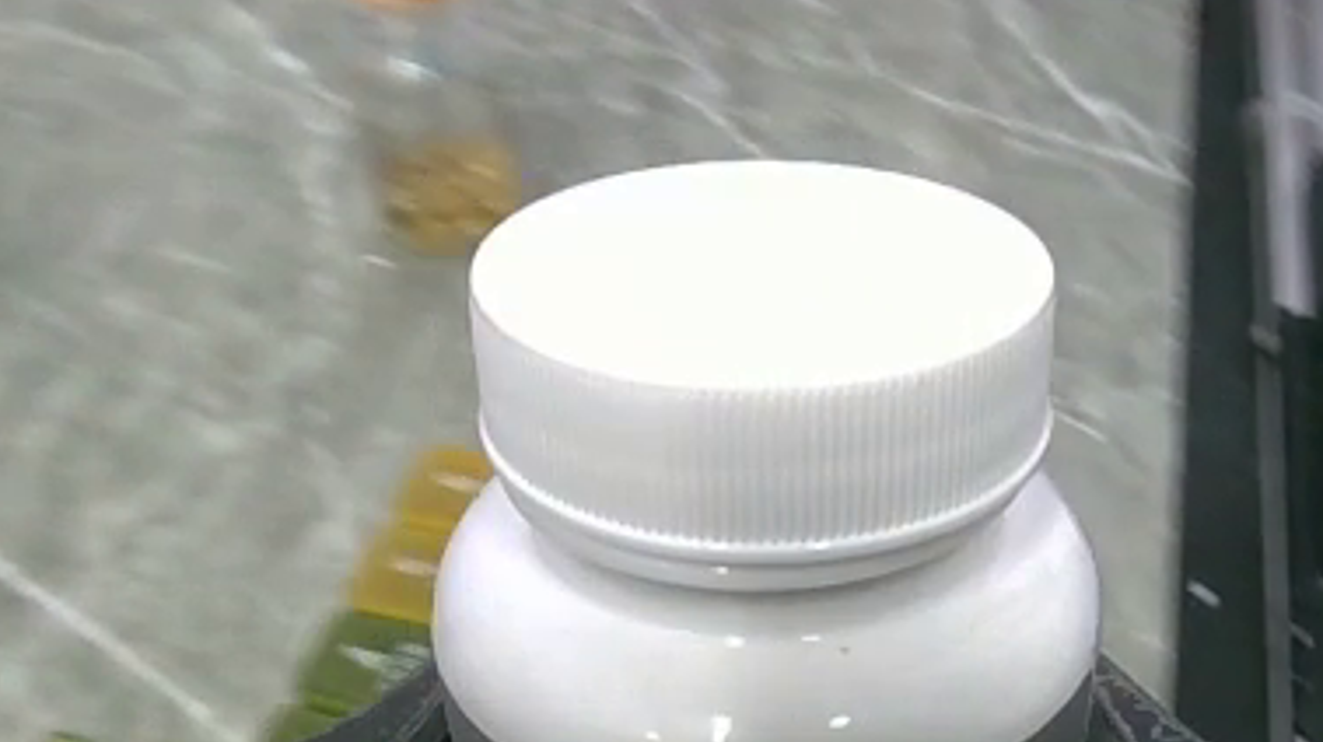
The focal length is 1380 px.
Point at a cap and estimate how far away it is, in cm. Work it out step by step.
Position in the image: (761, 365)
Edges: (477, 364), (1048, 364)
Apparent size = 1048 - 477 = 571 px
Real size ≈ 3.6 cm
Depth = focal length * real size / apparent size = 1380 * 3.6 / 571 = 8.7 cm
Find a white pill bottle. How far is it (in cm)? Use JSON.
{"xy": [768, 586], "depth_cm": 8.3}
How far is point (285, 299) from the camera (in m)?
0.460
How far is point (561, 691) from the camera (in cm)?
8.8
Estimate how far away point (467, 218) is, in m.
0.471
